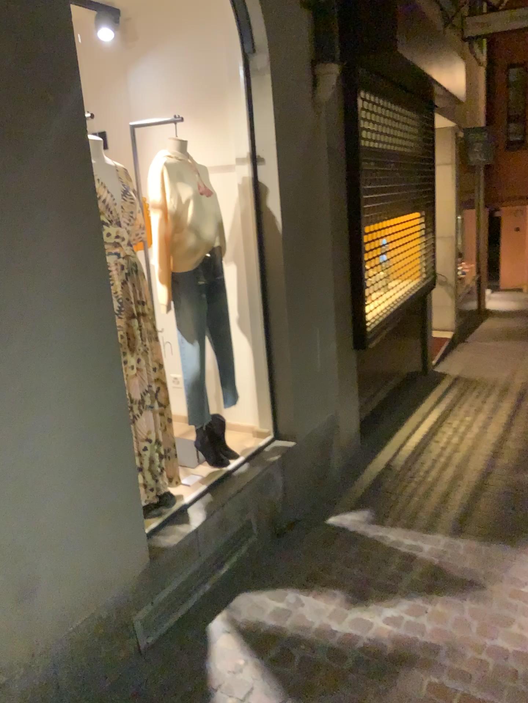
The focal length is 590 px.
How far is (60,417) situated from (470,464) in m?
3.06

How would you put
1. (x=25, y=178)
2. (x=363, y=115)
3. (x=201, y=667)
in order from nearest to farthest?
(x=25, y=178) → (x=201, y=667) → (x=363, y=115)

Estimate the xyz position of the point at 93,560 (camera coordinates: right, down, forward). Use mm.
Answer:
(-589, 754, 2051)

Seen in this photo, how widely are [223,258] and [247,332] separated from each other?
17.5 inches

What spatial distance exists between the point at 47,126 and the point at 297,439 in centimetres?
220

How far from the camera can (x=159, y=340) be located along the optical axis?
2.73 meters

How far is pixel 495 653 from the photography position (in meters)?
2.23

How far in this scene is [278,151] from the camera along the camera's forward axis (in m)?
2.99

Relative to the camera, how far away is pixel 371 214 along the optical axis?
14.0ft

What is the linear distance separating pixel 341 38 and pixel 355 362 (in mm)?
2088

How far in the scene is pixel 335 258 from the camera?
3.74m

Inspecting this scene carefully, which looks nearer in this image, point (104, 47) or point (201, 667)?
point (201, 667)

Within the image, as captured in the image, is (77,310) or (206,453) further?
(206,453)

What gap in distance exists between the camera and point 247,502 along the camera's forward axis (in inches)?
116

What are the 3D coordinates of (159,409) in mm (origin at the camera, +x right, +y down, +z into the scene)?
(-464, 294, 2648)

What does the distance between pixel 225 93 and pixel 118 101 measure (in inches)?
30.1

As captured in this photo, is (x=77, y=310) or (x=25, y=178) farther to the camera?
(x=77, y=310)

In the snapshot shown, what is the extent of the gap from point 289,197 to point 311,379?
1043 mm

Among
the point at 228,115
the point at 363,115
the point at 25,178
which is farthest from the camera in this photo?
the point at 363,115

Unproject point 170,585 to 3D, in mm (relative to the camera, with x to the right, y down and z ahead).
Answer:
(-374, 979, 2389)

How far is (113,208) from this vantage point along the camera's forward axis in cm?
241

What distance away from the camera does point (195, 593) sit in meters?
2.58

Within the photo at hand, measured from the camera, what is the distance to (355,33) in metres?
3.48
